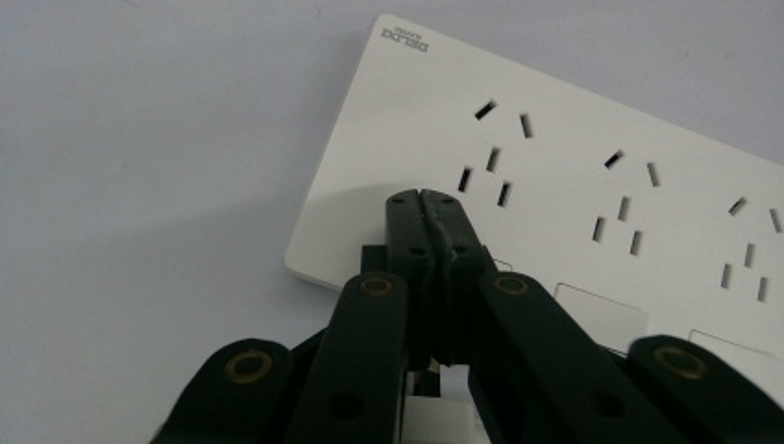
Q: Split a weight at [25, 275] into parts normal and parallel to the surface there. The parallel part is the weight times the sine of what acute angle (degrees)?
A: 0
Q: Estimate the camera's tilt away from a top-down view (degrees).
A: 11
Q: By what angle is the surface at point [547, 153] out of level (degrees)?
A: 0
